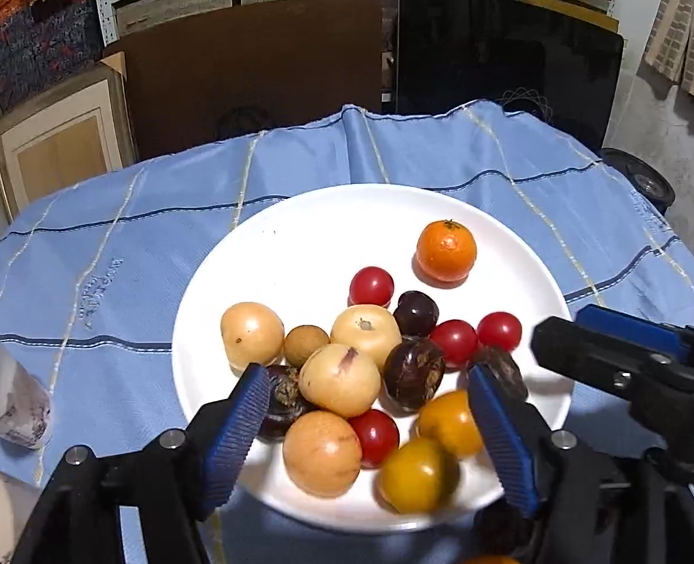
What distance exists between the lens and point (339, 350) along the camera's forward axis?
0.534 feet

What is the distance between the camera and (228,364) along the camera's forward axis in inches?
8.43

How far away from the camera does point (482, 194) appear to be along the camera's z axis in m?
0.327

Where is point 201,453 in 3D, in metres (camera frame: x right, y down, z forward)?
(-0.036, 0.041, 0.073)

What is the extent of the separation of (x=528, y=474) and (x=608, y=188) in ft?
1.390

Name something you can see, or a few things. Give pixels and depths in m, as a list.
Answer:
- yellow-orange fruit [419,474]: 0.135 m
- orange [445,250]: 0.237 m
- white plate [314,213]: 0.286 m
- dark fruit [505,526]: 0.131 m

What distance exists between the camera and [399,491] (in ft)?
0.439

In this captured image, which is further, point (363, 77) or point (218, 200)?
point (363, 77)

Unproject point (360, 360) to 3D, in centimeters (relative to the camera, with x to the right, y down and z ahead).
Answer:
(0.6, 3.7, 16.3)

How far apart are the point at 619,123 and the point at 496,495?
171.8cm

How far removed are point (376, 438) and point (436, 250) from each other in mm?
135

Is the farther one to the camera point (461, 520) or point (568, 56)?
point (568, 56)

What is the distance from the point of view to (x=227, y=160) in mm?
390

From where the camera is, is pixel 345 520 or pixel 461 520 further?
pixel 461 520

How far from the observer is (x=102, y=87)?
776 millimetres

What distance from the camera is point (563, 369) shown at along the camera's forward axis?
10.0 cm

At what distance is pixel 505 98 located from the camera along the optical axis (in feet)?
3.359

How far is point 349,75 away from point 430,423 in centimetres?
111.5
